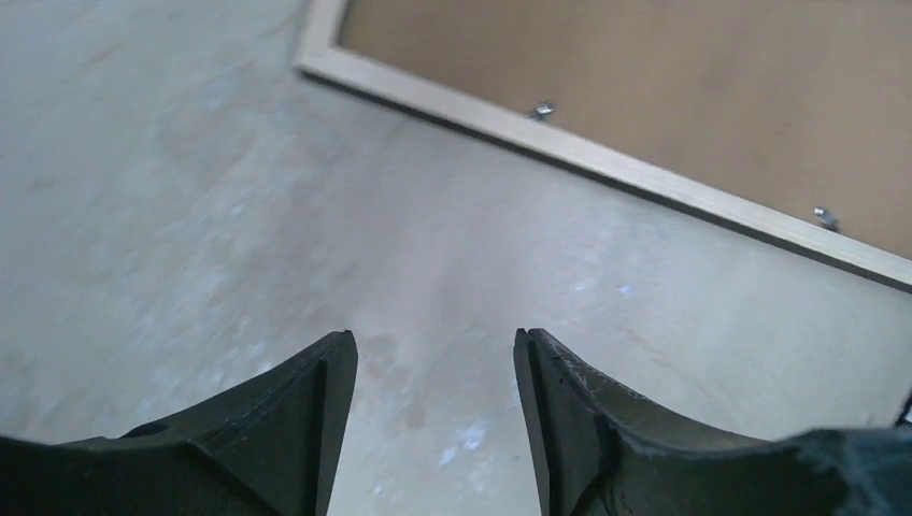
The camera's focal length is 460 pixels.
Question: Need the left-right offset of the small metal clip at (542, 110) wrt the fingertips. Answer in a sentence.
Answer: The left/right gap between the gripper fingers and the small metal clip at (542, 110) measures 5.3 cm right.

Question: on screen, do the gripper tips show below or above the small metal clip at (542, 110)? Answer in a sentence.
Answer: In the image, the gripper tips are below the small metal clip at (542, 110).

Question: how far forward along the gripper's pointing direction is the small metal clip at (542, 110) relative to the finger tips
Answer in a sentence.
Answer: Projected onto the approach axis, the distance from the fingertips to the small metal clip at (542, 110) comes to 15.7 cm.

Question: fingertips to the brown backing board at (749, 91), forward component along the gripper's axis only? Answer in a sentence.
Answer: Along where the gripper points, the separation between its tips and the brown backing board at (749, 91) is 18.5 cm.

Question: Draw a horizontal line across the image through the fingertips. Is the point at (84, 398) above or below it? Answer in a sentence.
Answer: The point at (84, 398) appears below the fingertips in the image.

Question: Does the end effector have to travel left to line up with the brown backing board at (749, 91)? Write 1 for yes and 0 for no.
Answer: 0

